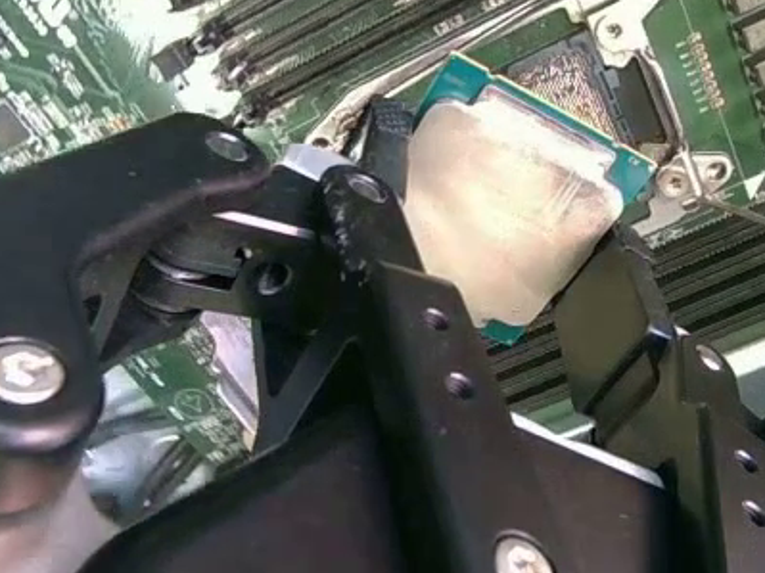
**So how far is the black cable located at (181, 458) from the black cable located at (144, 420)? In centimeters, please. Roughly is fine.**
2

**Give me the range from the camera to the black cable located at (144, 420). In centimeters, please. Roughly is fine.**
27

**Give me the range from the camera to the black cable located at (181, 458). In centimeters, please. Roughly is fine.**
28

